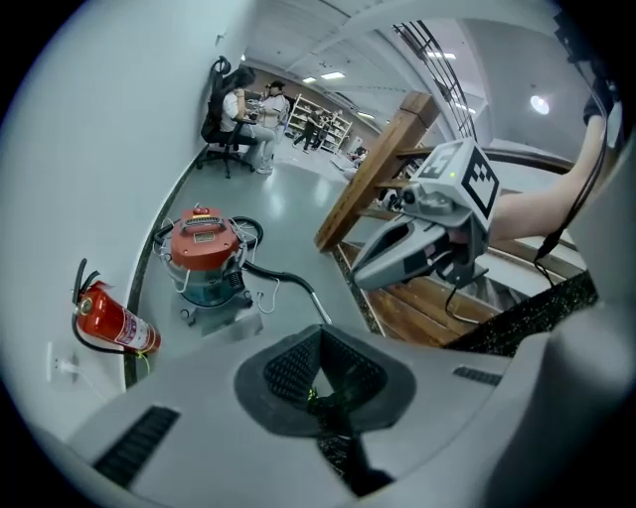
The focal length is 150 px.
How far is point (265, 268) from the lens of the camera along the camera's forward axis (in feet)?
3.050

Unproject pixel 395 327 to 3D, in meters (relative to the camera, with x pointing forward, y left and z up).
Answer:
(0.796, -0.473, -0.460)

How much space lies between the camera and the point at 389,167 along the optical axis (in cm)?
76.4

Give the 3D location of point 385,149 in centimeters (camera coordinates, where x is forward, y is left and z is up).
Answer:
(71.8, -39.0, 59.6)

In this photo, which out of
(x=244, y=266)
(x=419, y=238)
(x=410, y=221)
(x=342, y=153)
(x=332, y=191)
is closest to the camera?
(x=419, y=238)

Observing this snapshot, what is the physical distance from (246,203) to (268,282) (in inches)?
31.72

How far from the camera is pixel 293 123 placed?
4.499m

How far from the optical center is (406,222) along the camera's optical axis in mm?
161

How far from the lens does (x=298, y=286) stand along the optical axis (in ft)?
3.125

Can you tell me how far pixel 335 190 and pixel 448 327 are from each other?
2.563 meters

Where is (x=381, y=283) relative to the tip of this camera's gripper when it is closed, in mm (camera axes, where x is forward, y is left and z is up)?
(28, -54, 23)

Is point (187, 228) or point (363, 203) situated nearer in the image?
point (187, 228)

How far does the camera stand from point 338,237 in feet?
3.889

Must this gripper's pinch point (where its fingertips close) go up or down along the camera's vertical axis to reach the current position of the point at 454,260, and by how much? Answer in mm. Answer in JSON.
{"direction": "up", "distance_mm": 45}

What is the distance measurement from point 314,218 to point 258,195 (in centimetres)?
62.9

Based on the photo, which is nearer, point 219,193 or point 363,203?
point 363,203

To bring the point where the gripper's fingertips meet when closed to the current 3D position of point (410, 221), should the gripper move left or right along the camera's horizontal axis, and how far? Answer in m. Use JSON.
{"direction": "right", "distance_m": 0.102}

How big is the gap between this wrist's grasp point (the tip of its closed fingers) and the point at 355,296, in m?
1.041

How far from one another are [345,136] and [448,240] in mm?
6690

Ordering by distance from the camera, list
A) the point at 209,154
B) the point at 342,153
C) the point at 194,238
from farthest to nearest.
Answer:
the point at 342,153 → the point at 209,154 → the point at 194,238

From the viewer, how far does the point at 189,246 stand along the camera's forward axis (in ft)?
1.132

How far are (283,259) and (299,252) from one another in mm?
162

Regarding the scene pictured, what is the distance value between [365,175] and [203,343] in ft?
4.085

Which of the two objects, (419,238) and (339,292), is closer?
(419,238)

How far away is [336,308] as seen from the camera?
970mm

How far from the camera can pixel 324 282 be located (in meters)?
1.074

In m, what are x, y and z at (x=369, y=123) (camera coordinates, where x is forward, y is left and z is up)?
(4.423, -1.952, 4.868)
